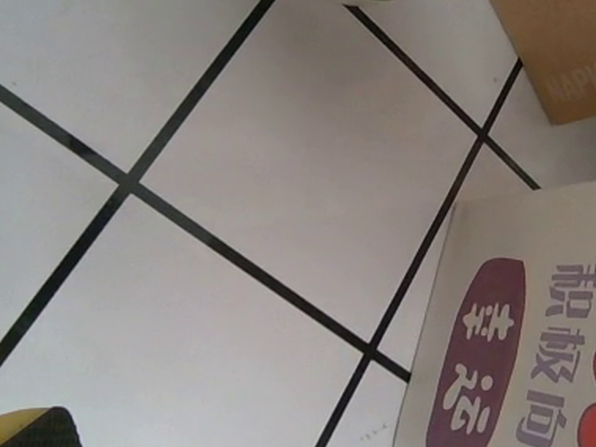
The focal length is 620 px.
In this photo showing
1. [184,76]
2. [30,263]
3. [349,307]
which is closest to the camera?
[30,263]

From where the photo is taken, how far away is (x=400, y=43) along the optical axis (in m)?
0.234

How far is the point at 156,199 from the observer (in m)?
0.192

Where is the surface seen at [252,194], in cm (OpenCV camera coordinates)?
(-1.4, -0.9, 20.5)

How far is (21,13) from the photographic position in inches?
7.06

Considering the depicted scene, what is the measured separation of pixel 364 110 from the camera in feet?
0.739

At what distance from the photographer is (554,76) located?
0.251 metres

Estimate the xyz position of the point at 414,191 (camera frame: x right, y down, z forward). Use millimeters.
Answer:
(44, -12, 233)

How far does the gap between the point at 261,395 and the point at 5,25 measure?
0.429ft

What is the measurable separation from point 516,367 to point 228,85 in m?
0.126

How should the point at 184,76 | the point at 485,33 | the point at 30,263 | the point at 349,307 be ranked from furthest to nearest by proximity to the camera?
the point at 485,33, the point at 349,307, the point at 184,76, the point at 30,263

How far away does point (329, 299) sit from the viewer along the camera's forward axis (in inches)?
8.47

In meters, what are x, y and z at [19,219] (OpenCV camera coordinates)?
(-0.074, -0.001, 0.176)

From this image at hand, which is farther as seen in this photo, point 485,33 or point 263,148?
point 485,33

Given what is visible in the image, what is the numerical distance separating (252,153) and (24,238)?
0.071m

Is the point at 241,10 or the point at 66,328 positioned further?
the point at 241,10

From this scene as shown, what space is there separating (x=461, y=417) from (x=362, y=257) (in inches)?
2.51

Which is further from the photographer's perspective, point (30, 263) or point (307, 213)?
point (307, 213)

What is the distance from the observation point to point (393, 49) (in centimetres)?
23.2

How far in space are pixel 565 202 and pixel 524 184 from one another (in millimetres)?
71

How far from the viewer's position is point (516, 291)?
0.636ft

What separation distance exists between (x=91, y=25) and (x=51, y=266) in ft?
0.230

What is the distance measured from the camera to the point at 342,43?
22.3 centimetres
